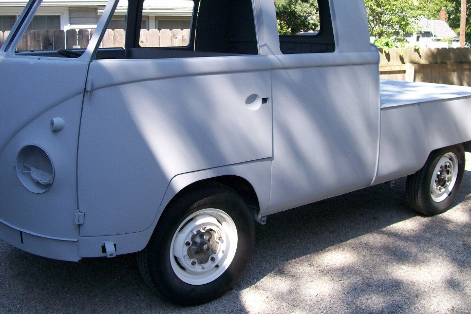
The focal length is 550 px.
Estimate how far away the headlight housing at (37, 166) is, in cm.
251.8
